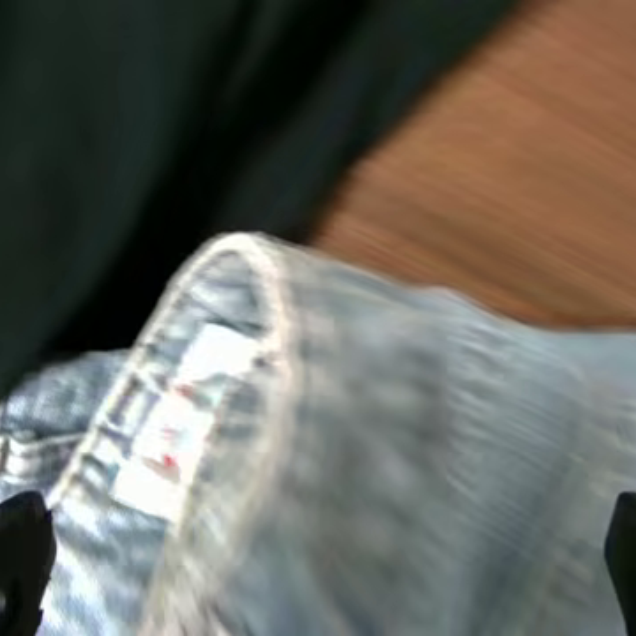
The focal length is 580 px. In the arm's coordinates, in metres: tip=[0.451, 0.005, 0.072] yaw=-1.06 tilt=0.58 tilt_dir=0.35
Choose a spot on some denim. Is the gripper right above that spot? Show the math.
Denim: at (433, 439)
Where the gripper would land: (310, 477)
Gap right in the picture ≈ 0.035 m
Gap up in the picture ≈ 0.008 m
Picture right, in the arm's axes = (cos(yaw), sin(yaw)) = (cos(-1.06), sin(-1.06)) = (0.489, -0.872)
Picture up, in the arm's axes = (-sin(yaw), cos(yaw)) = (0.872, 0.489)
Move = gap right * picture right + gap up * picture up = 0.035 * (0.489, -0.872) + 0.008 * (0.872, 0.489) = (0.024, -0.027) m
Target = tip + move = (0.451, 0.005) + (0.024, -0.027) = (0.475, -0.022) m
Length of the move = sqrt(0.024^2 + (-0.027)^2) = 0.036 m
Lined up (within 0.02 m)? 0.036 >= 0.02, so no
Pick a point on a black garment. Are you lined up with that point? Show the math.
Black garment: at (22, 142)
Where the gripper would land: (310, 477)
Gap right in the picture ≈ -0.072 m
Gap up in the picture ≈ 0.080 m
Picture right, in the arm's axes = (cos(yaw), sin(yaw)) = (cos(-1.06), sin(-1.06)) = (0.489, -0.872)
Picture up, in the arm's axes = (-sin(yaw), cos(yaw)) = (0.872, 0.489)
Move = gap right * picture right + gap up * picture up = -0.072 * (0.489, -0.872) + 0.080 * (0.872, 0.489) = (0.035, 0.102) m
Target = tip + move = (0.451, 0.005) + (0.035, 0.102) = (0.486, 0.107) m
Length of the move = sqrt(0.035^2 + 0.102^2) = 0.108 m
Lined up (within 0.02 m)? 0.108 >= 0.02, so no
